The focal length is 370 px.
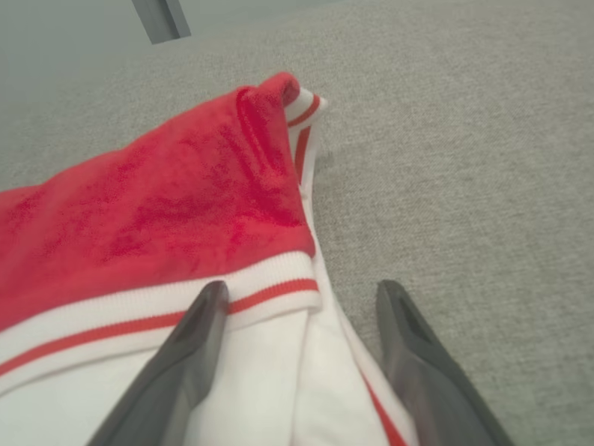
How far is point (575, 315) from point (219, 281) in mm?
95

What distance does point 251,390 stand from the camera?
0.087 metres

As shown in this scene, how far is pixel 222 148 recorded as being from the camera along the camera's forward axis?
0.375 ft

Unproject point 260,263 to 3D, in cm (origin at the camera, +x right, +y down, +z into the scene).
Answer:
(-1.1, 1.2, 10.8)

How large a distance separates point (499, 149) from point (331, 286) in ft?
0.279

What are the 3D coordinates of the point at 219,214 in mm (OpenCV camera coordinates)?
(-24, -2, 117)

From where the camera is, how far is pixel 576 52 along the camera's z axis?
175 mm

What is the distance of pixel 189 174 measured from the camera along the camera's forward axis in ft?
0.376

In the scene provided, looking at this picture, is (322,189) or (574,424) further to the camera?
(322,189)

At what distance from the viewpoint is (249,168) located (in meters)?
0.114

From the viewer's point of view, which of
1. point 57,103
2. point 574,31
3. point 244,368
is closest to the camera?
point 244,368

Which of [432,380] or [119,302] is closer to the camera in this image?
[432,380]

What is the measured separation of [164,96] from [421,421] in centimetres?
20.1

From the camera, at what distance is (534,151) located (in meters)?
0.135

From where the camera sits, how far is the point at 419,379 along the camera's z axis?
7.3cm

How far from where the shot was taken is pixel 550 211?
117 mm

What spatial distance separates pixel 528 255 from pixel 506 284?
1.3cm

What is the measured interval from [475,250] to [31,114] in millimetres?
258

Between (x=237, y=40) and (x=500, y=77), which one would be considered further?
(x=237, y=40)

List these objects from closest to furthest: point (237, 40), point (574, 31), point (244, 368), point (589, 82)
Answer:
point (244, 368), point (589, 82), point (574, 31), point (237, 40)

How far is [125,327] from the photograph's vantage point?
0.101 metres

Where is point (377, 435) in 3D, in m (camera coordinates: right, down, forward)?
(0.018, 0.046, 0.076)

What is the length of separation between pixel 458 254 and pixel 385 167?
45 millimetres
